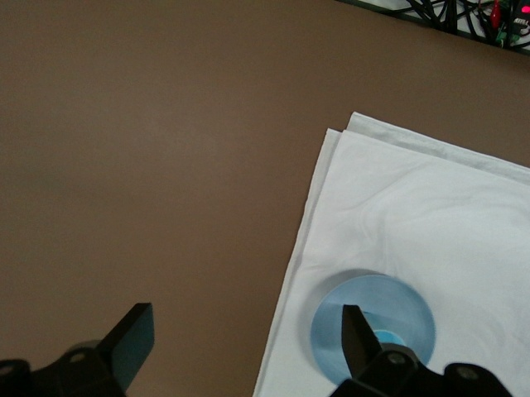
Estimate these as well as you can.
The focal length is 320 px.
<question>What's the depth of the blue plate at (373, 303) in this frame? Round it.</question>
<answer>approximately 52 cm</answer>
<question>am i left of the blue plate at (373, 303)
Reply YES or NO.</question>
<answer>YES</answer>
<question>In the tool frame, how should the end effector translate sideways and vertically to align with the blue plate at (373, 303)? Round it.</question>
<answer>right 18 cm, down 13 cm</answer>
